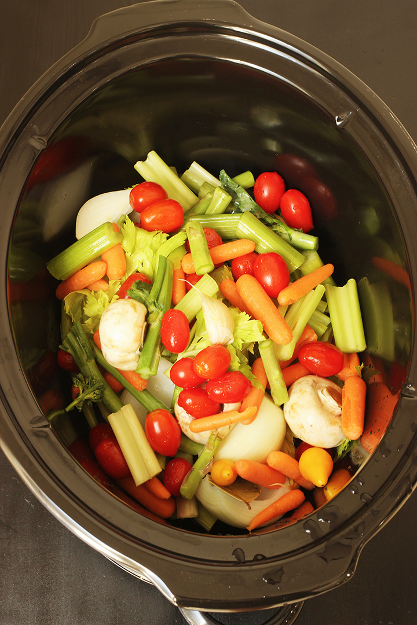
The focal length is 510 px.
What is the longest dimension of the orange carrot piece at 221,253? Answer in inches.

The length of the orange carrot piece at 221,253 is about 2.1 in.

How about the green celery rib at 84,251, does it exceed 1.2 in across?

Nope.

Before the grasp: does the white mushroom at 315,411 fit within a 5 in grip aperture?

Yep.

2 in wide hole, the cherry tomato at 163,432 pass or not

Yep.

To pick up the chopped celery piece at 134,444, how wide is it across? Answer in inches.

To fit around the chopped celery piece at 134,444, the fingers should spread 0.7 in.

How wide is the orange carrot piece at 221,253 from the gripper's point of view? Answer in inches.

The orange carrot piece at 221,253 is roughly 0.5 in across.

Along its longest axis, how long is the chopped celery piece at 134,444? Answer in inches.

Based on the photo, the length of the chopped celery piece at 134,444 is estimated at 1.9 in.

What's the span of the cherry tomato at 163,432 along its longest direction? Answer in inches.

A ruler laid along the cherry tomato at 163,432 would read about 1.2 in.

